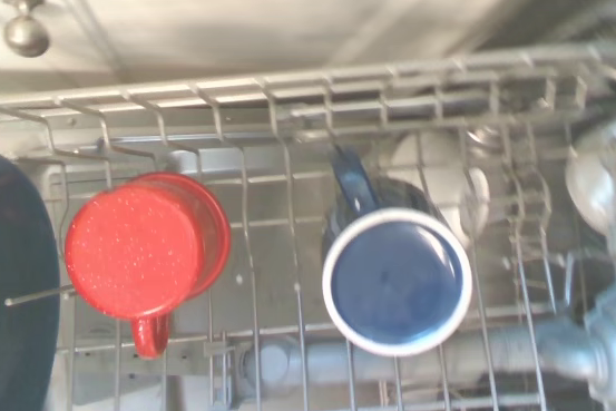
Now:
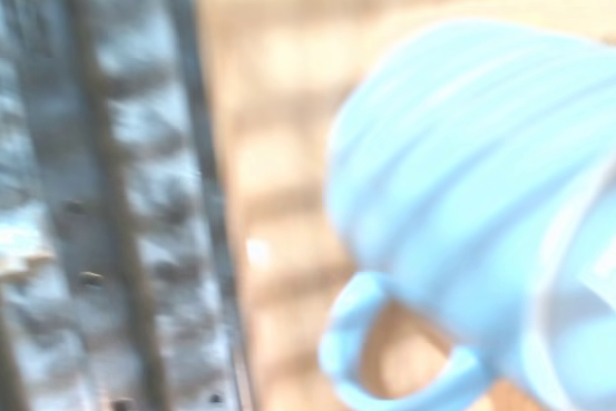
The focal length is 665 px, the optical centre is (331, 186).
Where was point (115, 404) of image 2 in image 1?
out of view
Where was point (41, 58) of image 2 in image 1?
out of view
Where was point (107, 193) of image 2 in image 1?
out of view
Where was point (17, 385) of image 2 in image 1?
out of view
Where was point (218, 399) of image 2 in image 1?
out of view
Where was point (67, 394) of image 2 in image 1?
out of view
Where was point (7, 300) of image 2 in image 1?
out of view
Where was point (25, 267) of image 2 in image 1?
out of view
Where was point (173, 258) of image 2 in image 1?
out of view
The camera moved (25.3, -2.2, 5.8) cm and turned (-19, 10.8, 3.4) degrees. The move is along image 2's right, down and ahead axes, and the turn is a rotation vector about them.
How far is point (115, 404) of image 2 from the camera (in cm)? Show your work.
Match in image 1: out of view, so can't triangulate
Depth: about 28.3 cm
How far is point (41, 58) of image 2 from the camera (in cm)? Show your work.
Match in image 1: out of view, so can't triangulate
Depth: about 23.8 cm
